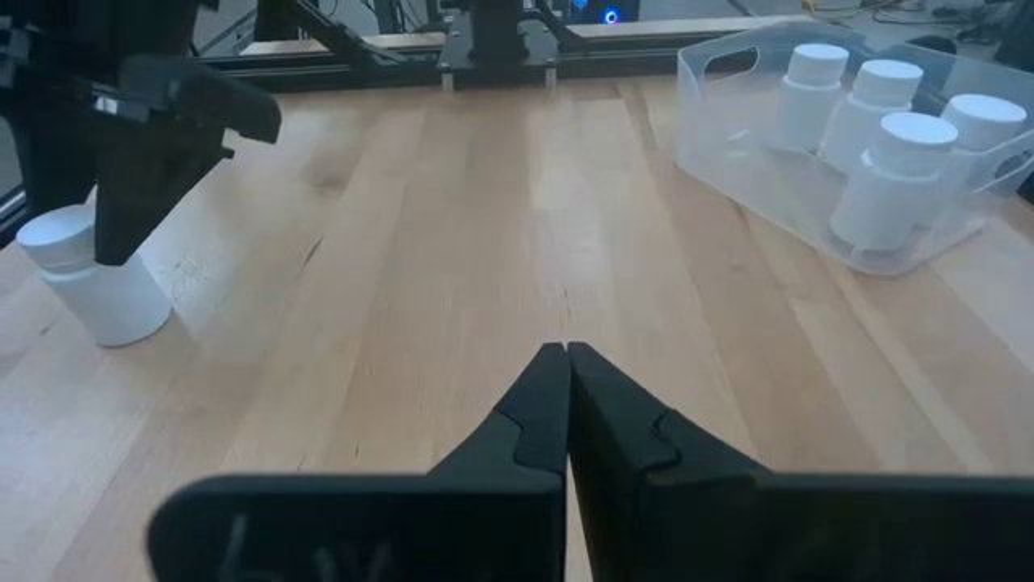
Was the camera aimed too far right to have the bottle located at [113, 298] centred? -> yes
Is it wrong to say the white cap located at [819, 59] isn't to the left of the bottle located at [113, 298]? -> no
